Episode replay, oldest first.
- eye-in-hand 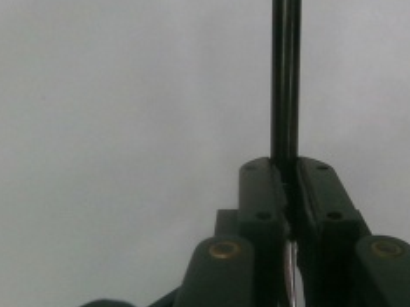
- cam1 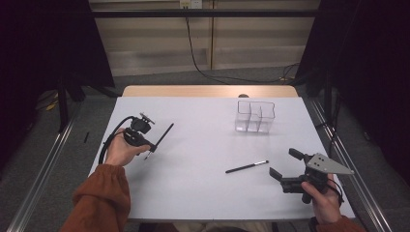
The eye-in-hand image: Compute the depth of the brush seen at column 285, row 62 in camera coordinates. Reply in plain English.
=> The camera is 0.080 meters from the brush seen at column 285, row 62.
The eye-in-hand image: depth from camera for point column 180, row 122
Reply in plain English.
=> That's 0.144 meters.
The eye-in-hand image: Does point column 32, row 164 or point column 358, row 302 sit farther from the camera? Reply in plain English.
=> Point column 32, row 164 is farther.
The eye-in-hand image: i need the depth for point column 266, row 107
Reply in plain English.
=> Somewhere near 0.145 meters.
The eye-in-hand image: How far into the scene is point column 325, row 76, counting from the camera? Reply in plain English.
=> That's 0.146 meters.
